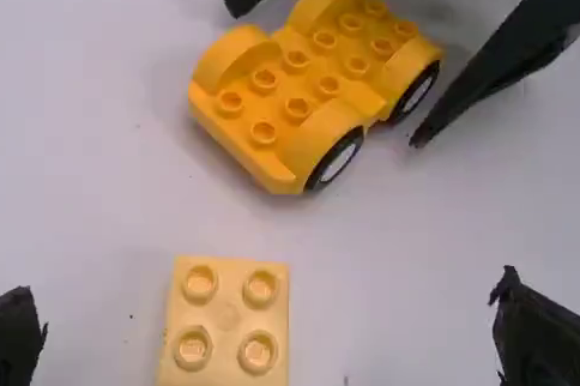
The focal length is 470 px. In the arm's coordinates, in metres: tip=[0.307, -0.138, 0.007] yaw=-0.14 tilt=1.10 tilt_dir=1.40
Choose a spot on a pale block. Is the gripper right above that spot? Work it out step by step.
Pale block: pixel (224, 341)
Going straight down, the gripper lands at: (261, 344)
Error right in the image: about -0.009 m
Error up in the image: about 0.001 m
Image right, in the arm's axes = (cos(yaw), sin(yaw)) = (cos(-0.14), sin(-0.14)) = (0.990, -0.140)
Image up, in the arm's axes = (-sin(yaw), cos(yaw)) = (0.140, 0.990)
Move = error right * image right + error up * image up = -0.009 * (0.990, -0.140) + 0.001 * (0.140, 0.990) = (-0.009, 0.002) m
New position = tip + move = (0.307, -0.138) + (-0.009, 0.002) = (0.298, -0.136) m
Distance to move = sqrt((-0.009)^2 + 0.002^2) = 0.009 m
Lined up (within 0.02 m)? 0.009 < 0.02, so yes
